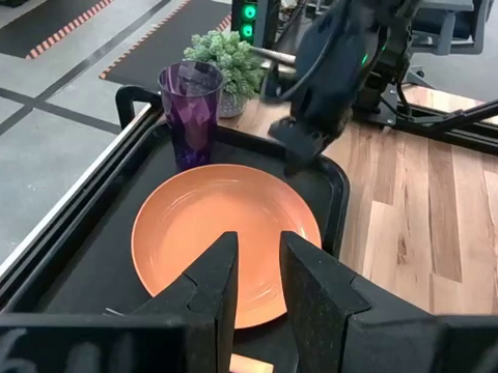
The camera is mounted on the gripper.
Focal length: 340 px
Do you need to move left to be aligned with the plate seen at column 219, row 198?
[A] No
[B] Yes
[B] Yes

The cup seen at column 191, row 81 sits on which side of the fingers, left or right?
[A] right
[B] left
[B] left

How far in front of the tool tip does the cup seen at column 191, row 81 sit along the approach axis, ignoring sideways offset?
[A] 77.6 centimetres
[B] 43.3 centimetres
[B] 43.3 centimetres

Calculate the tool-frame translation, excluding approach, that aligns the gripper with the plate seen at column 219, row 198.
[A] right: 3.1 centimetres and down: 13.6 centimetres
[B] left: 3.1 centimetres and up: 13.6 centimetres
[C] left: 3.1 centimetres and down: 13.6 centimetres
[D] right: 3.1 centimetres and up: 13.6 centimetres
[C] left: 3.1 centimetres and down: 13.6 centimetres

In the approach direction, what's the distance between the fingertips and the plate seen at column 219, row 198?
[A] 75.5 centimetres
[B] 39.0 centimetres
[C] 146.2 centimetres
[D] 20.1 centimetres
[B] 39.0 centimetres

